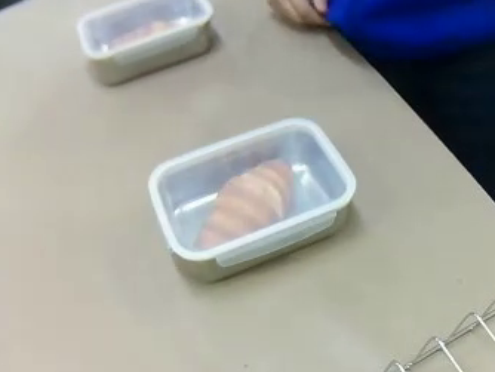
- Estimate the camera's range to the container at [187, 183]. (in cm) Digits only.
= 55.8
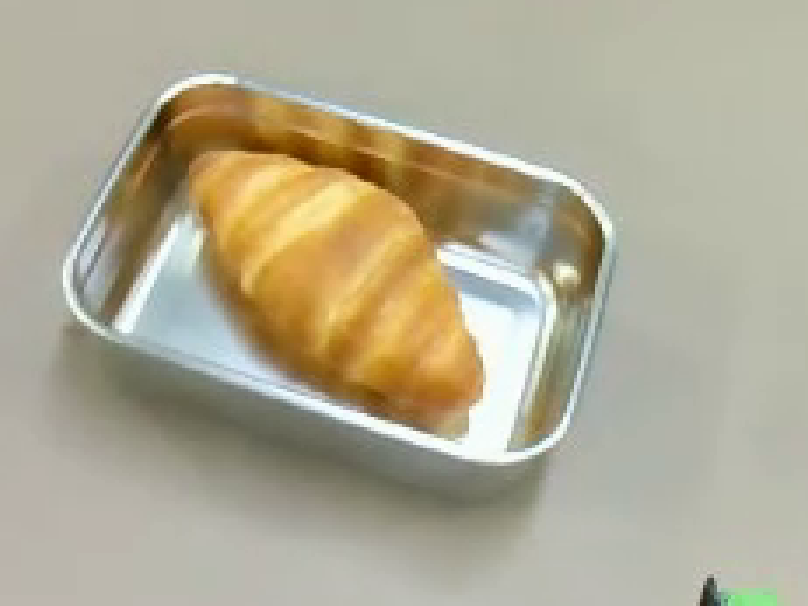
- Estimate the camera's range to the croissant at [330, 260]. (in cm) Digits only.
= 46.7
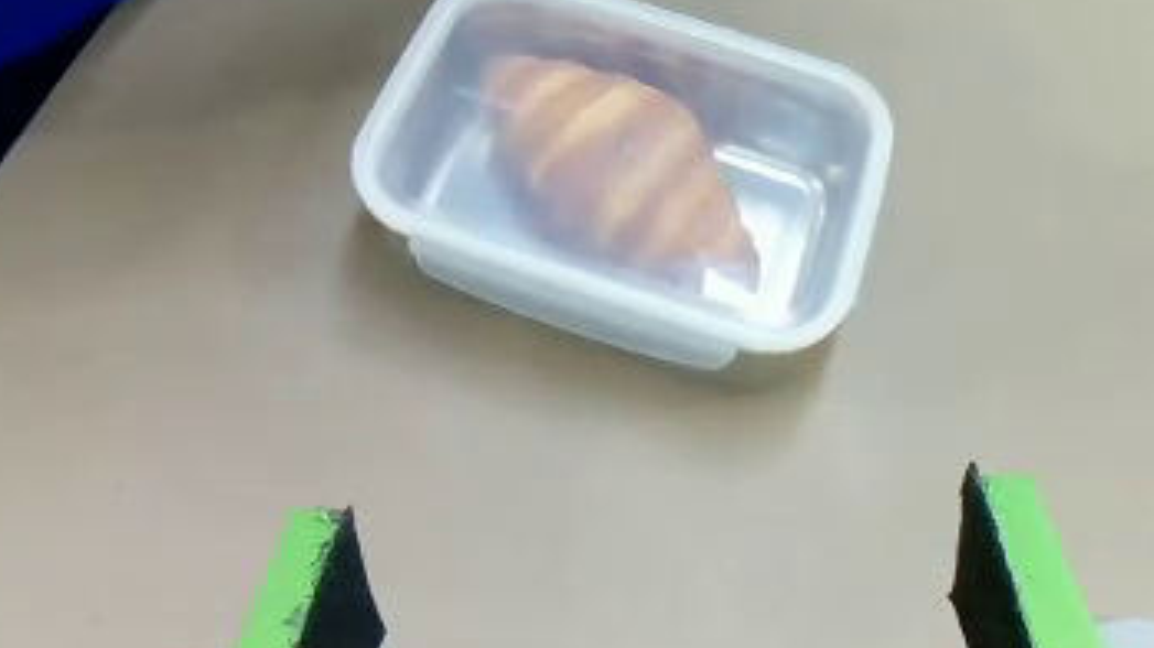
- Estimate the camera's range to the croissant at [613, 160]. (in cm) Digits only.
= 47.2
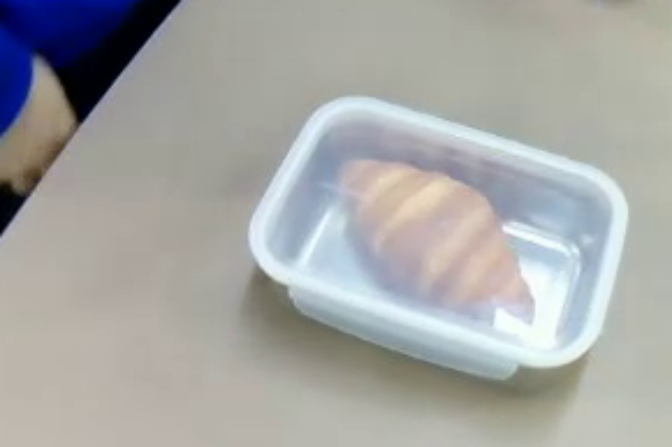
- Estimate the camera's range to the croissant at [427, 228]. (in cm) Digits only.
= 47.2
